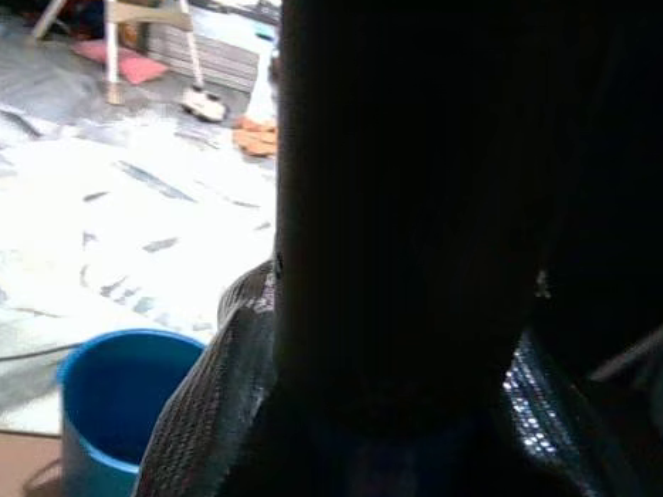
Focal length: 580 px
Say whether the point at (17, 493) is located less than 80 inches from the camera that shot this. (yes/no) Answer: Yes
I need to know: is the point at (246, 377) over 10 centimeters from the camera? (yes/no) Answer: No
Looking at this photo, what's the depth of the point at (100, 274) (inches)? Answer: Roughly 52.2 inches from the viewpoint.
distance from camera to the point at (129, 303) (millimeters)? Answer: 1280 millimeters, roughly.
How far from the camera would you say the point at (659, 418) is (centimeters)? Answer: Roughly 84.9 centimeters from the viewpoint.
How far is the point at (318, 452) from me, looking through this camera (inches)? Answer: Close to 2.4 inches.
